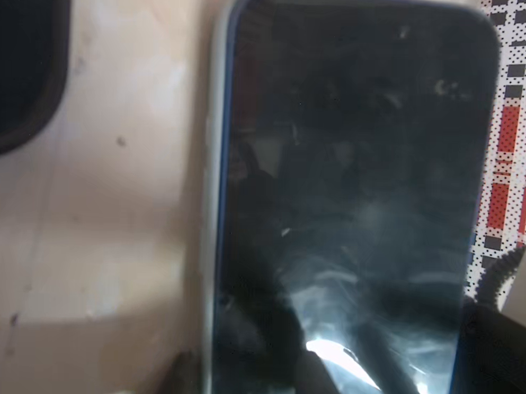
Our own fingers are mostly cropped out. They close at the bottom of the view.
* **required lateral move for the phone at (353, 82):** Right
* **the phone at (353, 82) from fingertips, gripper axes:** 2.7 cm to the right / 6.7 cm up / 2.4 cm forward
